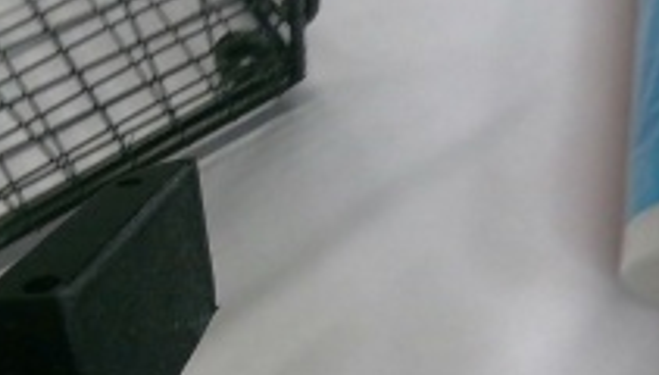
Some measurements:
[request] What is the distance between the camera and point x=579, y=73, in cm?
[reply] 18.7
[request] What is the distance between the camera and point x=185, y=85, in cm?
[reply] 17.8
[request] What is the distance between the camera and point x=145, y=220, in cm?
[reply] 8.7
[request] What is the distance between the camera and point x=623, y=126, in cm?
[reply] 18.1
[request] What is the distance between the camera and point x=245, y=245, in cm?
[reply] 16.9
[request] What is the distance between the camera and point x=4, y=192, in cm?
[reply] 17.7
